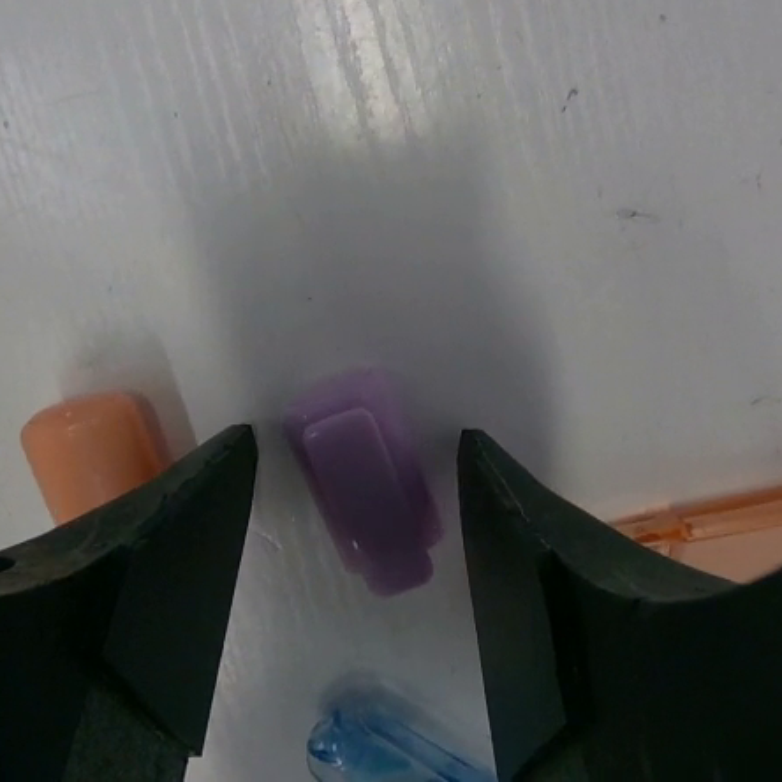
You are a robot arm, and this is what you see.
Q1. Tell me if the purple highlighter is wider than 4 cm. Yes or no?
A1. no

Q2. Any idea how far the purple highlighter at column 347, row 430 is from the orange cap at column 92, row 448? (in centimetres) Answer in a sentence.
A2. The distance separating the purple highlighter at column 347, row 430 and the orange cap at column 92, row 448 is roughly 5.0 cm.

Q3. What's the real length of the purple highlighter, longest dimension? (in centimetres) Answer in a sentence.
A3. At full length, the purple highlighter measures close to 4.6 cm.

